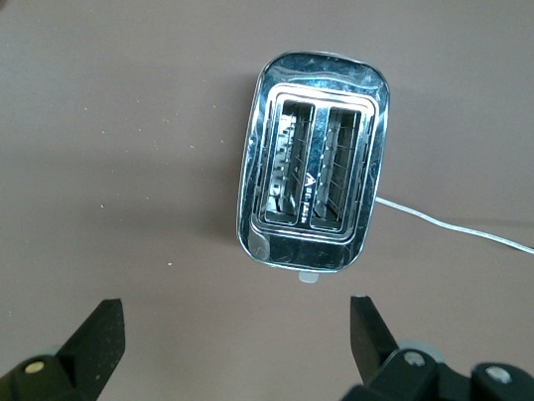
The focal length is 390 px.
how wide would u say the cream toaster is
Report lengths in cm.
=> 15.1 cm.
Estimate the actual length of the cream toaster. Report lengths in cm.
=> 24.3 cm.
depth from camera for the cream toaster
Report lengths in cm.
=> 43.0 cm.
